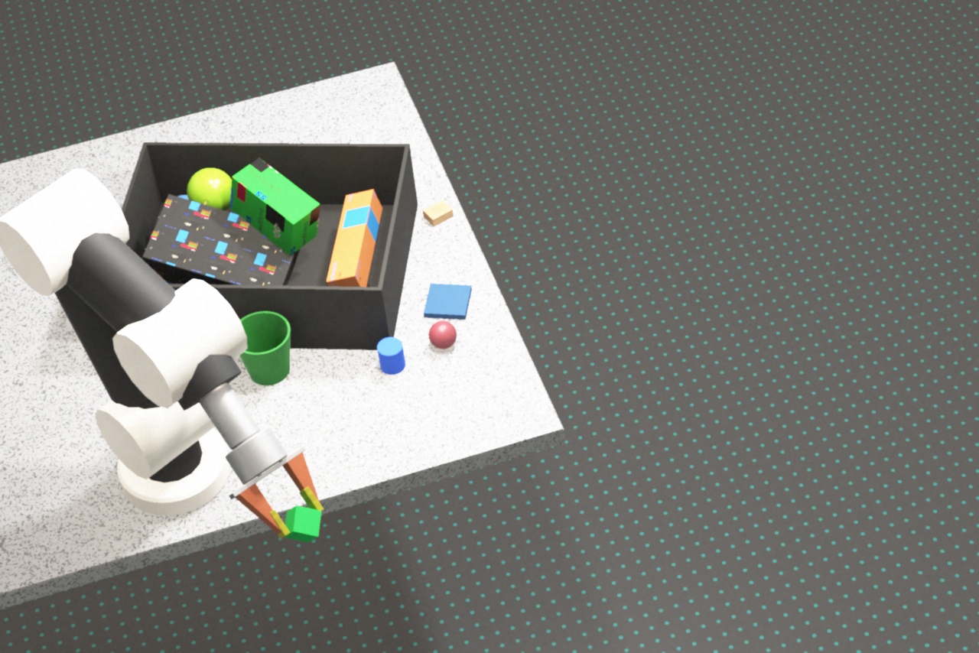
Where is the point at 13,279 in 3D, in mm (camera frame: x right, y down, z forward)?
(-705, -70, 2892)

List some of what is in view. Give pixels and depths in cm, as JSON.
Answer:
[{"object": "cylinder", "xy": [391, 355], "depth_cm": 267.2}]

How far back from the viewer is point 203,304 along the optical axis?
2.337 meters

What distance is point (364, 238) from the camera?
2779 millimetres

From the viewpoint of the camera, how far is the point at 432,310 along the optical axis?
9.081 ft

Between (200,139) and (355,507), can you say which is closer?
(200,139)

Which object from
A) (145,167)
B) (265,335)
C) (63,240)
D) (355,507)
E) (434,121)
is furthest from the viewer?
(434,121)

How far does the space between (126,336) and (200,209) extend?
1.735ft

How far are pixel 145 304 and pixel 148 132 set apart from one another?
832mm

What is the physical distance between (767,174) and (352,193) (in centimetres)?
132.7

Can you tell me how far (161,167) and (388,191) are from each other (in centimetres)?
34.2

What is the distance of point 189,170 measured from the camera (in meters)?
2.925

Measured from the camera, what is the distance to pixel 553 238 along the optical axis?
391.7 centimetres

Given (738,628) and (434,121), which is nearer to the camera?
(738,628)

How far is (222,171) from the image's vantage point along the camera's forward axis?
2.844m

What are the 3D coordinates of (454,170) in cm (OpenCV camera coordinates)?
(-7.3, -32.5, 408.2)

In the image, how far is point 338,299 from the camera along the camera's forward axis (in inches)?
105.01

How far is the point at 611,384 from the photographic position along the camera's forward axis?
11.929 ft
